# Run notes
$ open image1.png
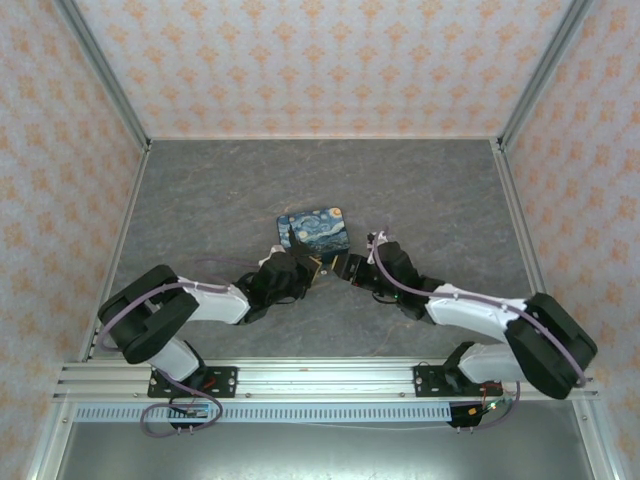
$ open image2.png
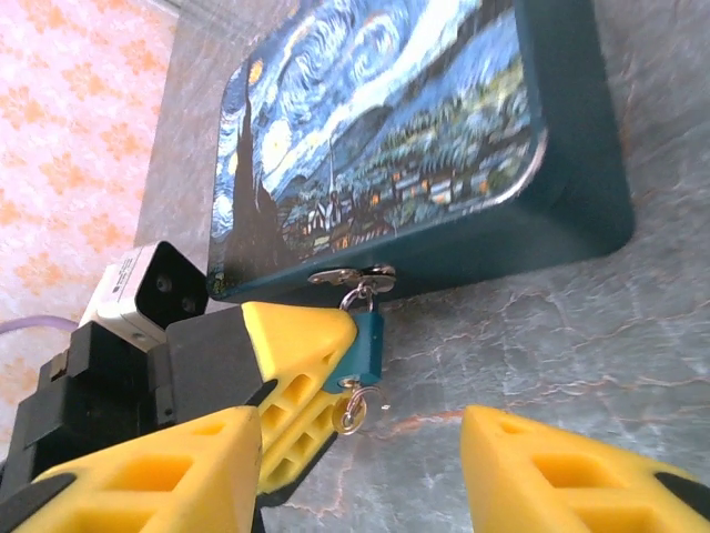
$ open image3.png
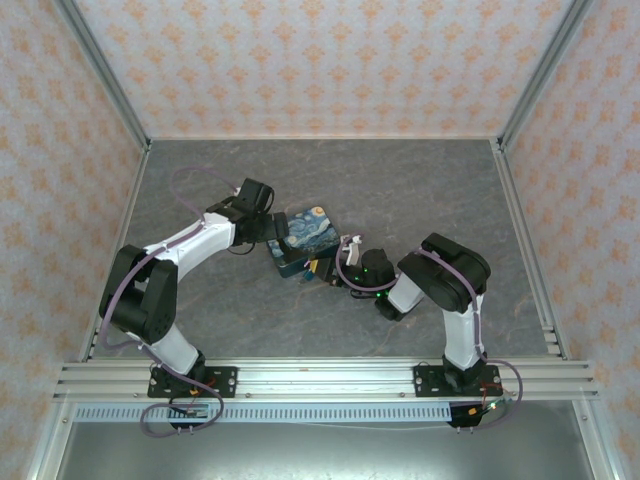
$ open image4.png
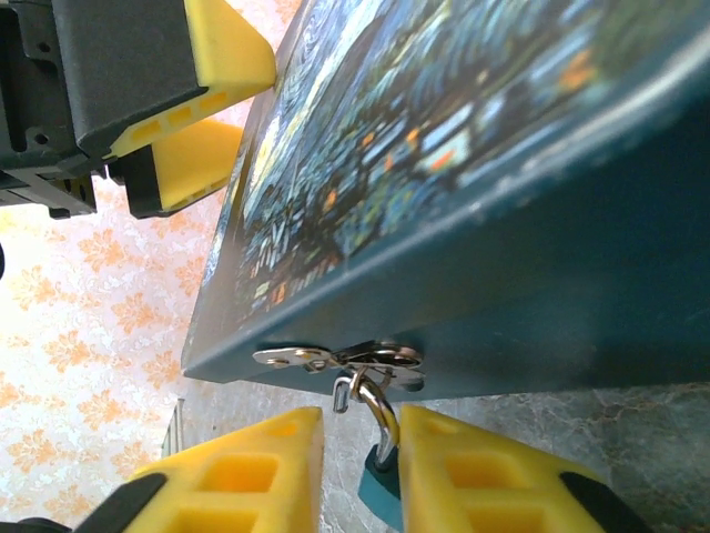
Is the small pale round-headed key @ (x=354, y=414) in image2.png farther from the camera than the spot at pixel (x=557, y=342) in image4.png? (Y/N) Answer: Y
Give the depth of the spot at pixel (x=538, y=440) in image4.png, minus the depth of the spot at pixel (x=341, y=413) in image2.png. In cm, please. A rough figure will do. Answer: -6 cm
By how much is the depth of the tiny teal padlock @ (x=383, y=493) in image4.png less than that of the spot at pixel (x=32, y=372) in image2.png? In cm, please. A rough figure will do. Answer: 48 cm
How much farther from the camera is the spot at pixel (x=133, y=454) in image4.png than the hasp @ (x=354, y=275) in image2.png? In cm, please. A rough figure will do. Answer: 47 cm
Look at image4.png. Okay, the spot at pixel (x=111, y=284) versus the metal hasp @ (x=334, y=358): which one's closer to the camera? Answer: The metal hasp @ (x=334, y=358)
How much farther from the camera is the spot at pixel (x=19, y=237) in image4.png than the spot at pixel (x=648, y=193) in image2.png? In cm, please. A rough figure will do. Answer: 40 cm
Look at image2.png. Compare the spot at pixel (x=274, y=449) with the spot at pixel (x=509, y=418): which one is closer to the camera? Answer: The spot at pixel (x=509, y=418)
